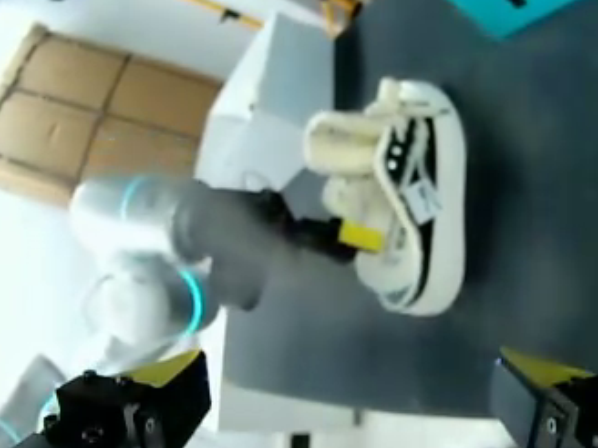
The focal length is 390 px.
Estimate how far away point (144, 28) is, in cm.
173.1
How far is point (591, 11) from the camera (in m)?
0.27
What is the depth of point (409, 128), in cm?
36.4
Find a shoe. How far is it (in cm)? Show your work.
Pixel: (416, 181)
Edges: (367, 105), (455, 297)
Span in pixels = √((455 − 367)² + (297 − 105)²) = 211 px
True span ≈ 20.3 cm
Distance from the camera = focal length × true span / span in pixels = 390 × 20.3 / 211 = 37.5 cm
